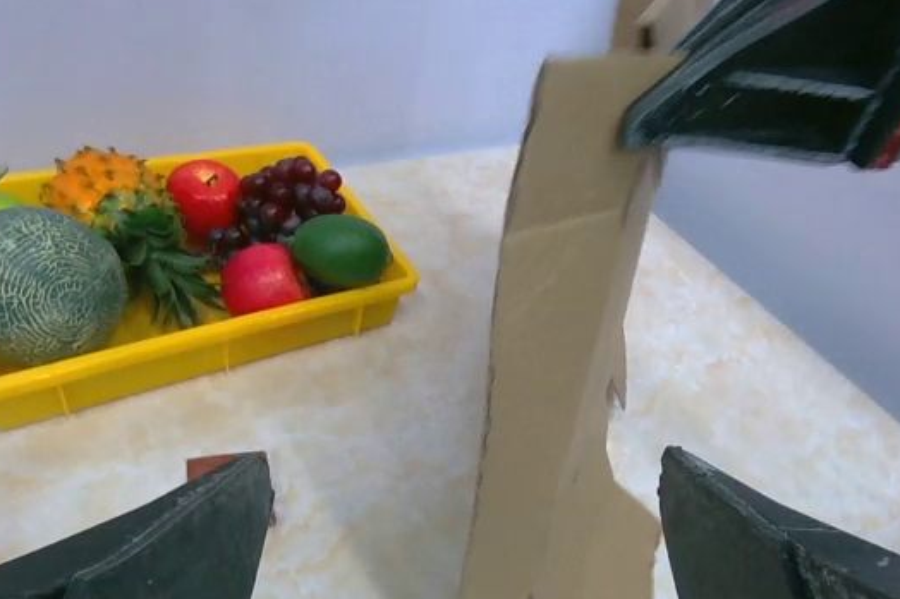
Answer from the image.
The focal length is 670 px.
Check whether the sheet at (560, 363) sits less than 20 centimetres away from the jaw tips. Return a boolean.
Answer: true
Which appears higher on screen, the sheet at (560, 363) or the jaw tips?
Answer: the sheet at (560, 363)
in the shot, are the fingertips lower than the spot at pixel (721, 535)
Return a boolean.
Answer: false
